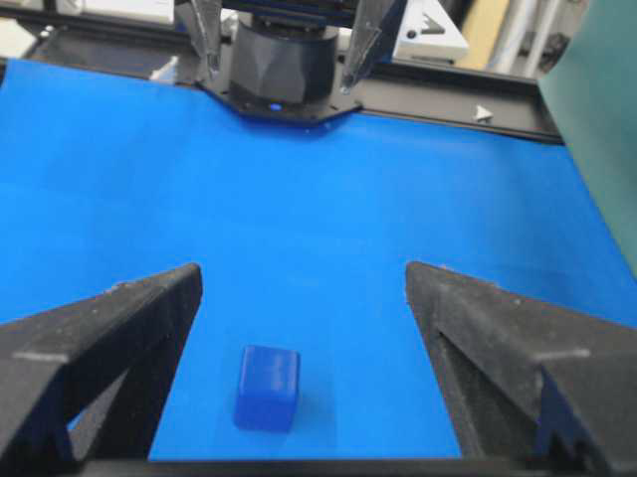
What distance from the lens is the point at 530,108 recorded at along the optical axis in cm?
86.7

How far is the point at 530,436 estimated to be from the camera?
4.41 inches

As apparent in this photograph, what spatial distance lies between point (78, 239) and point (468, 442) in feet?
1.54

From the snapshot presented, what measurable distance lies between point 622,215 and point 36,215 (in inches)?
22.26

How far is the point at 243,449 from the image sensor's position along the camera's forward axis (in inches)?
16.47

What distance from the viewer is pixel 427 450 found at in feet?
1.47

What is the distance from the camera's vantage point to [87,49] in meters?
0.80

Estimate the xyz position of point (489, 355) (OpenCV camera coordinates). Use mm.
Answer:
(28, 18, 104)

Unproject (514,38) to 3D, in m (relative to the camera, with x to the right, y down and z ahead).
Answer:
(0.752, -0.784, 2.430)

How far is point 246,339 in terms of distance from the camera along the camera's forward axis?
1.604 ft

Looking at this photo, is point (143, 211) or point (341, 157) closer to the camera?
point (143, 211)

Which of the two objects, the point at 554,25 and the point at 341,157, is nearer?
the point at 341,157

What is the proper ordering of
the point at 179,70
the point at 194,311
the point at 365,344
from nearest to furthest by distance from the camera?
the point at 194,311 → the point at 365,344 → the point at 179,70

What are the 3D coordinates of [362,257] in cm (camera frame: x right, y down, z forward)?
(4.4, 1.1, 58.6)

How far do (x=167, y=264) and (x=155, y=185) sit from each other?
0.11m

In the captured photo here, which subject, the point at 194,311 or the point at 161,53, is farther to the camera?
the point at 161,53

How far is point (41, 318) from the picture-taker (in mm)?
106

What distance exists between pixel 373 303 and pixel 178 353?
412mm

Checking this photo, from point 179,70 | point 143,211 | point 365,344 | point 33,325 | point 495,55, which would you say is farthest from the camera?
point 495,55

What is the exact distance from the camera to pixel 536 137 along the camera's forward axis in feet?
2.61

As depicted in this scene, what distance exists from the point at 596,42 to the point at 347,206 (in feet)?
1.33

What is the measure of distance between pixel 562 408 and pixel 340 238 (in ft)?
1.72

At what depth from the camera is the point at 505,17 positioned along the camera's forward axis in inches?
95.13
